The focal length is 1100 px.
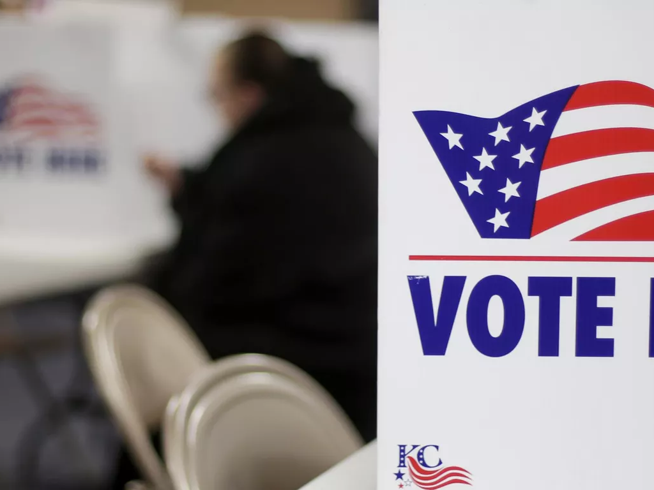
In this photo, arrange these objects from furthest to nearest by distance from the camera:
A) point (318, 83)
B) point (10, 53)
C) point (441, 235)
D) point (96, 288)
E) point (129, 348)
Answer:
point (96, 288) > point (10, 53) > point (318, 83) > point (129, 348) > point (441, 235)

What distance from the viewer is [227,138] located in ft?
8.29

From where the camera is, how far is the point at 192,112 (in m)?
3.67

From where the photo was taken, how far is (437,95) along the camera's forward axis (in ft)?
2.06

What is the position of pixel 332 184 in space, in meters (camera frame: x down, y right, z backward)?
(-0.13, 0.01, -2.31)

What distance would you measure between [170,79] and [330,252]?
1.53m

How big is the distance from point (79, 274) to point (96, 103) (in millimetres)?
665

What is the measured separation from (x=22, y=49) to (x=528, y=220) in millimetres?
3037

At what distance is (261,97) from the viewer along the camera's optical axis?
2.55 m

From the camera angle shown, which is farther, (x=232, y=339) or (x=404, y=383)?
(x=232, y=339)

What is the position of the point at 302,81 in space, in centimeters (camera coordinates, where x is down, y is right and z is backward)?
(-35, -5, -235)

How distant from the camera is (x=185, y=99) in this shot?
3658mm

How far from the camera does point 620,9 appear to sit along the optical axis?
24.2 inches

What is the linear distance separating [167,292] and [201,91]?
1312 mm

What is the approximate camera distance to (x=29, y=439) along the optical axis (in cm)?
384

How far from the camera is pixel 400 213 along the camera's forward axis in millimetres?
634

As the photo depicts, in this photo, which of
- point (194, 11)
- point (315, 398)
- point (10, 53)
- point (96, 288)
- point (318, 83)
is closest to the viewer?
point (315, 398)

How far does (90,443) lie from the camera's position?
402cm

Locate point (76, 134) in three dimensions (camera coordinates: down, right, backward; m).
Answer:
(-0.35, -0.79, -3.44)

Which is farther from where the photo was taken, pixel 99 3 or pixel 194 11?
pixel 194 11

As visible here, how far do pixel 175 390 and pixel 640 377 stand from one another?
131 centimetres

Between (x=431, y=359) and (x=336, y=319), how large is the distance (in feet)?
5.57
